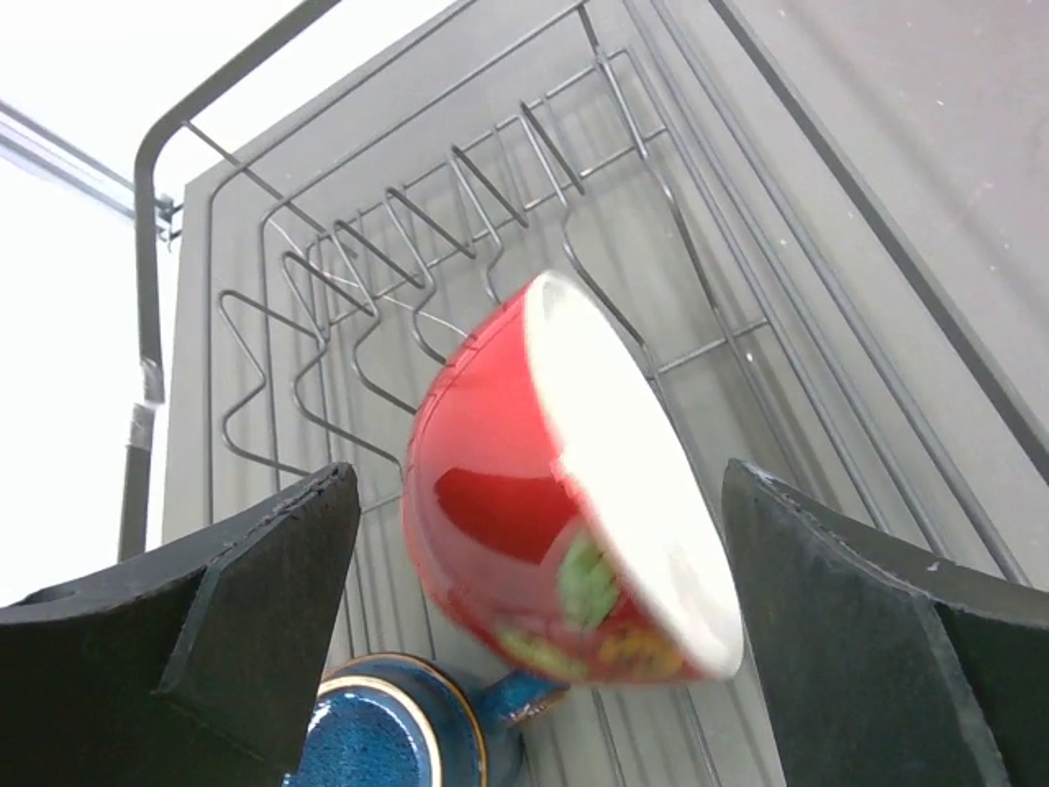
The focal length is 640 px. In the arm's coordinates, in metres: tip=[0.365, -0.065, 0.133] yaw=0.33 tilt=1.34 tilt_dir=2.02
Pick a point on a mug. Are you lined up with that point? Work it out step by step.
Mug: at (399, 720)
Going straight down, the gripper lands at: (673, 561)
Error right in the image: about -0.057 m
Error up in the image: about -0.053 m
Image right, in the arm's axes = (cos(yaw), sin(yaw)) = (cos(0.33), sin(0.33)) = (0.946, 0.324)
Image up, in the arm's axes = (-sin(yaw), cos(yaw)) = (-0.324, 0.946)
Move = error right * image right + error up * image up = -0.057 * (0.946, 0.324) + (-0.053) * (-0.324, 0.946) = (-0.037, -0.069) m
Target = tip + move = (0.365, -0.065) + (-0.037, -0.069) = (0.328, -0.134) m
Length of the move = sqrt((-0.037)^2 + (-0.069)^2) = 0.078 m
Lined up (within 0.02 m)? 0.078 >= 0.02, so no
